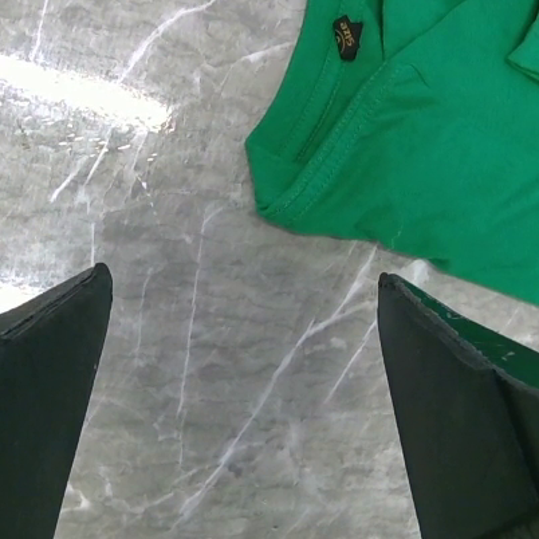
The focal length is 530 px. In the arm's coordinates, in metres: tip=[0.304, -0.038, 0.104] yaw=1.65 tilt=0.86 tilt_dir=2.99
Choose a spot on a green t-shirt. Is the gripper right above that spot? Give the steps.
Green t-shirt: pixel (507, 137)
Spot straight below the gripper: (199, 249)
Gap right in the picture ≈ 0.148 m
Gap up in the picture ≈ 0.054 m
Picture right, in the arm's axes = (cos(yaw), sin(yaw)) = (cos(1.65), sin(1.65)) = (-0.079, 0.997)
Picture up, in the arm's axes = (-sin(yaw), cos(yaw)) = (-0.997, -0.079)
Move = gap right × picture right + gap up × picture up = 0.148 × (-0.079, 0.997) + 0.054 × (-0.997, -0.079) = (-0.066, 0.143) m
New position = tip + move = (0.304, -0.038) + (-0.066, 0.143) = (0.238, 0.105) m
Distance to move = √((-0.066)² + 0.143²) = 0.157 m
Lined up (within 0.02 m)? 0.157 ≥ 0.02, so no
